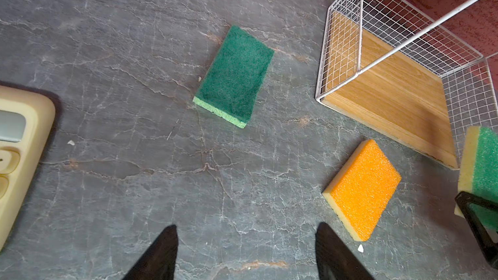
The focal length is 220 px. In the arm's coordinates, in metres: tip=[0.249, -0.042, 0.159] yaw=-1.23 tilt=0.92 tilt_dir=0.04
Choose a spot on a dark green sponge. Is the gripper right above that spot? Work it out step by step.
Dark green sponge: at (232, 81)
Spot straight below the gripper: (189, 221)
Offset right in the picture ≈ 0.036 m
Offset up in the picture ≈ 0.145 m
Picture right, in the arm's axes = (cos(yaw), sin(yaw)) = (cos(-1.23), sin(-1.23)) = (0.334, -0.942)
Picture up, in the arm's axes = (-sin(yaw), cos(yaw)) = (0.942, 0.334)
Move = offset right × picture right + offset up × picture up = 0.036 × (0.334, -0.942) + 0.145 × (0.942, 0.334) = (0.149, 0.015) m
Target = tip + move = (0.249, -0.042) + (0.149, 0.015) = (0.398, -0.027) m
Length of the move = √(0.149² + 0.015²) = 0.150 m
Lined up (within 0.02 m)? 0.150 ≥ 0.02, so no
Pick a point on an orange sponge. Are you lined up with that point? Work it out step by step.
Orange sponge: at (357, 194)
Spot straight below the gripper: (189, 221)
Offset right in the picture ≈ 0.207 m
Offset up in the picture ≈ 0.026 m
Picture right, in the arm's axes = (cos(yaw), sin(yaw)) = (cos(-1.23), sin(-1.23)) = (0.334, -0.942)
Picture up, in the arm's axes = (-sin(yaw), cos(yaw)) = (0.942, 0.334)
Move = offset right × picture right + offset up × picture up = 0.207 × (0.334, -0.942) + 0.026 × (0.942, 0.334) = (0.094, -0.186) m
Target = tip + move = (0.249, -0.042) + (0.094, -0.186) = (0.343, -0.228) m
Length of the move = √(0.094² + (-0.186)²) = 0.208 m
Lined up (within 0.02 m)? 0.208 ≥ 0.02, so no
